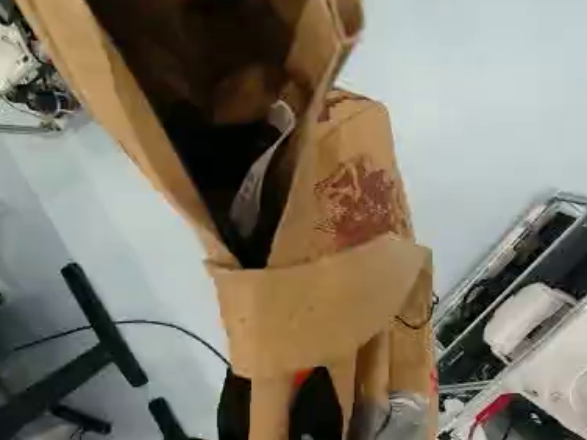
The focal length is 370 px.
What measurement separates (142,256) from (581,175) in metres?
1.423

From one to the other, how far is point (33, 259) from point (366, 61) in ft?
4.854

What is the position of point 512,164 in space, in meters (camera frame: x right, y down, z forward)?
(0.610, -0.147, 1.112)

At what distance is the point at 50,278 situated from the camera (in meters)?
1.524

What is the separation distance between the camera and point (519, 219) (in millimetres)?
1131

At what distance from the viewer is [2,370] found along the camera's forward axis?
168.8 cm

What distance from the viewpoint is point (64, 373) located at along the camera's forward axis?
1150 millimetres

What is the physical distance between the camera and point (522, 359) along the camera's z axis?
0.639 m

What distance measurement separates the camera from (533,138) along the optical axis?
1093mm

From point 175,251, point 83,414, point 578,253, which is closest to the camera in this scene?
point 578,253

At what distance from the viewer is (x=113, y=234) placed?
1.419 metres

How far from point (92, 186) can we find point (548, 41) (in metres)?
1.469

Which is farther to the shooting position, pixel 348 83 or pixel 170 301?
pixel 170 301

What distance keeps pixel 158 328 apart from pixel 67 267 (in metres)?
0.434

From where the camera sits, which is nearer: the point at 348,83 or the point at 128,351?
the point at 348,83

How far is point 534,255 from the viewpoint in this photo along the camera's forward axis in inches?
40.79

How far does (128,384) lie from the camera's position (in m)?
1.530

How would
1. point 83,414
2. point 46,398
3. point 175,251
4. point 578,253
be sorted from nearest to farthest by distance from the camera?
point 578,253 < point 46,398 < point 175,251 < point 83,414

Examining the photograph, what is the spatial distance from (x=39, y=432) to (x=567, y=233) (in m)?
2.318

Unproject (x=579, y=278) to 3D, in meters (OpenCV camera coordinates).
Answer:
(0.599, 0.124, 0.791)

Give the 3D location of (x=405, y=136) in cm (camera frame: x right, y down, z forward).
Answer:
(31.9, -23.2, 115.4)

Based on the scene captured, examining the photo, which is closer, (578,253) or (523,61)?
(578,253)

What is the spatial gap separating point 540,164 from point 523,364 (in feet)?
2.202
